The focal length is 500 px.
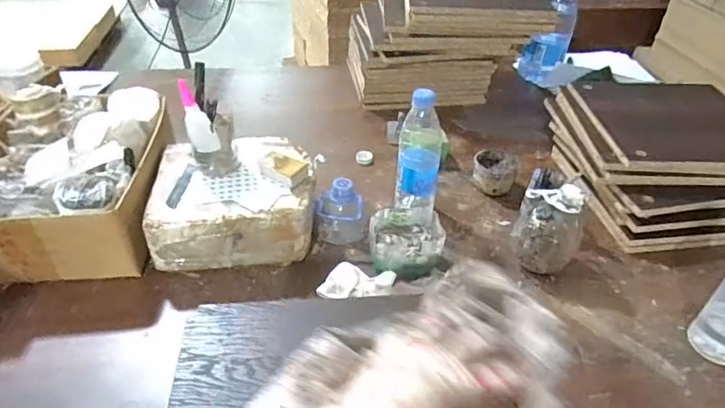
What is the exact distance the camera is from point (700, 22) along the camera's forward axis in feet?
6.581

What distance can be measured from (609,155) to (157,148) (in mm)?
711

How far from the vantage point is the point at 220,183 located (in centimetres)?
70.8

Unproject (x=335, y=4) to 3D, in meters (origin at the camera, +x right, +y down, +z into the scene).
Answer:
(-0.105, -0.770, 1.920)

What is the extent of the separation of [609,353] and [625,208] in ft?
0.815

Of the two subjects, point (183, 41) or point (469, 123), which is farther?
point (183, 41)

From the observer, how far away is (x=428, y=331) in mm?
368

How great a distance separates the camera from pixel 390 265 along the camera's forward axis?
689 mm

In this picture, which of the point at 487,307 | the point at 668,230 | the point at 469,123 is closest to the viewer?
the point at 487,307

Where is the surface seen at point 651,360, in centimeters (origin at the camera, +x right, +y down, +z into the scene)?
(36.2, 19.6, 62.6)

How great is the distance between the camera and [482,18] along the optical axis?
3.109ft

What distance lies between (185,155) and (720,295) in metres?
0.742

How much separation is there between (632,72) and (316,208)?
2.973 feet

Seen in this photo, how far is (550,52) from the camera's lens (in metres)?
1.161

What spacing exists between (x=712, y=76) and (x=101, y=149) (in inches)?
88.76

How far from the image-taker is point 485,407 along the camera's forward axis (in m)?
0.314

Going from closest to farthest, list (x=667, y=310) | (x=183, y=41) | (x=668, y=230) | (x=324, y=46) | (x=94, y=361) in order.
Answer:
1. (x=94, y=361)
2. (x=667, y=310)
3. (x=668, y=230)
4. (x=183, y=41)
5. (x=324, y=46)

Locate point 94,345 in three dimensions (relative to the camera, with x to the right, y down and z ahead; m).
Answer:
(-0.328, 0.173, 0.610)

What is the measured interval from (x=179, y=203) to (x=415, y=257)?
333 mm

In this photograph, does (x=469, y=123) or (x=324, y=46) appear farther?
(x=324, y=46)

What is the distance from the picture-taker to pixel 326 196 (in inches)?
29.54

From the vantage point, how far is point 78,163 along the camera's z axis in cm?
70.5

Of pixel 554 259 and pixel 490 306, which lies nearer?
pixel 490 306
